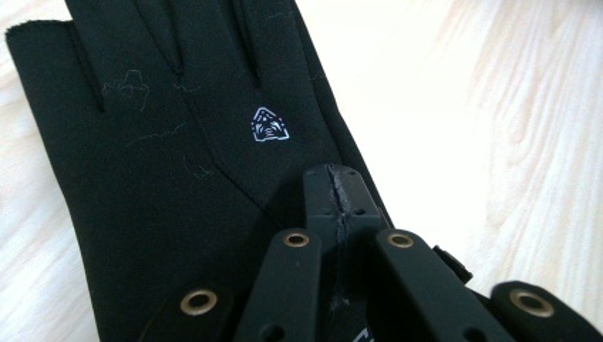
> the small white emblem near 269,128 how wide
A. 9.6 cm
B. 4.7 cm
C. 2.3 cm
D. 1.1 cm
D.
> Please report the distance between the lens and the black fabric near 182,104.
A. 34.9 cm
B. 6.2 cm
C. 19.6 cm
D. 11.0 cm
D.
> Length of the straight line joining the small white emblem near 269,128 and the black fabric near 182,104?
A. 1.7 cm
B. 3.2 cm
B.
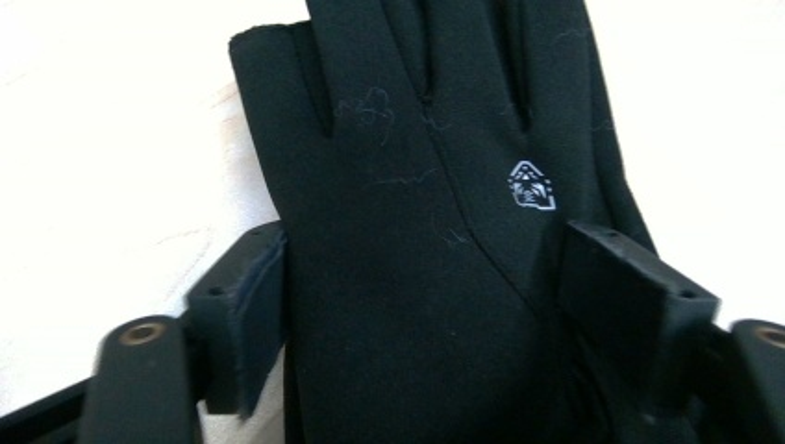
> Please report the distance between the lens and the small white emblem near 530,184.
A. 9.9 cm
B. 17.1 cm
A.
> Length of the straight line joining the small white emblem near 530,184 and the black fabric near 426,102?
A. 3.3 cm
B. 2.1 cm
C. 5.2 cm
A.
